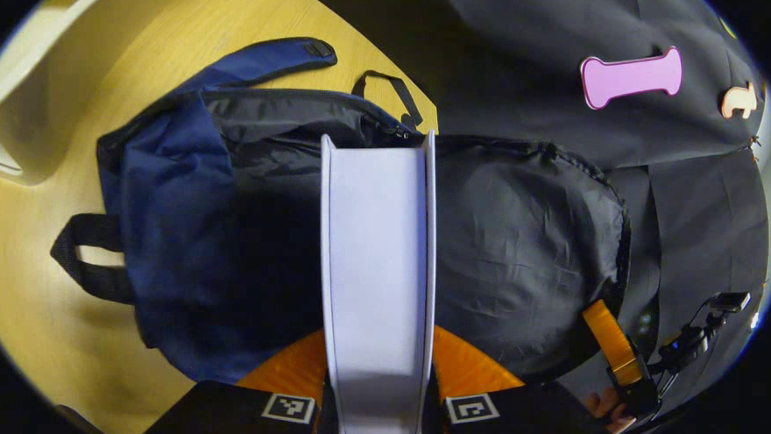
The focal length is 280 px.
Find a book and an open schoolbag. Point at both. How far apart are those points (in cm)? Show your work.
Book: at (378, 278), depth ≈ 9.4 cm
Open schoolbag: at (265, 224), depth ≈ 20.5 cm
Gap in the image plane ≈ 9.5 cm
Depth gap = 20.5 − 9.4 = 11.1 cm
Straight-line distance = √(gap in the image plane² + depth gap²) = √(9.5² + 11.1²) = 14.6 cm
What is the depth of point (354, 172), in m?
0.098
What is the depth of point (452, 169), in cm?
17.2
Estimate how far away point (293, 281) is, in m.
0.213
